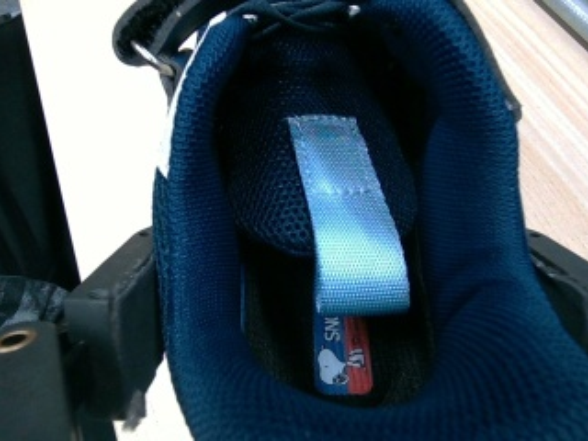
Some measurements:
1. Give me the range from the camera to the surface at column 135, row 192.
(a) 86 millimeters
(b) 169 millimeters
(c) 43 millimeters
b
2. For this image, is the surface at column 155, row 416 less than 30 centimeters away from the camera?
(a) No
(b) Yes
b
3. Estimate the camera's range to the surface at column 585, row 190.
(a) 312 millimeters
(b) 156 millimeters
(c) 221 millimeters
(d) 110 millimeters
b
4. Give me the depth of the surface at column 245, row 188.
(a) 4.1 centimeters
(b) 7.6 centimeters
b
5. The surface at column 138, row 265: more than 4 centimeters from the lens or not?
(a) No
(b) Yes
b
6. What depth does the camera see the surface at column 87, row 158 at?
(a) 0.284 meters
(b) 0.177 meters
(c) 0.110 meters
b
